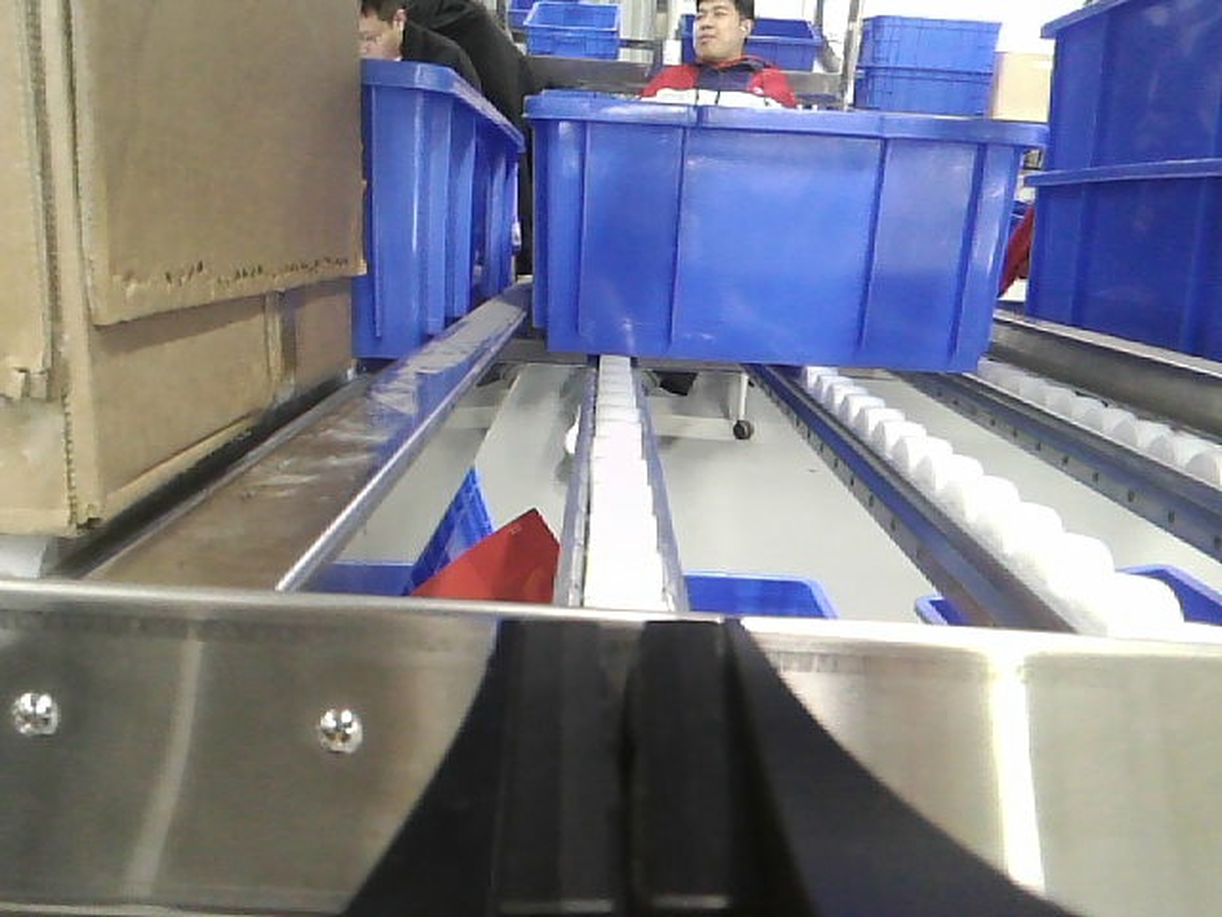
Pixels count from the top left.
the box seen at 159,224 or the blue bin seen at 774,237 in front	box
the blue bin seen at 774,237 size along longest axis (mm)	329
the blue bin seen at 774,237 - width (mm)	174
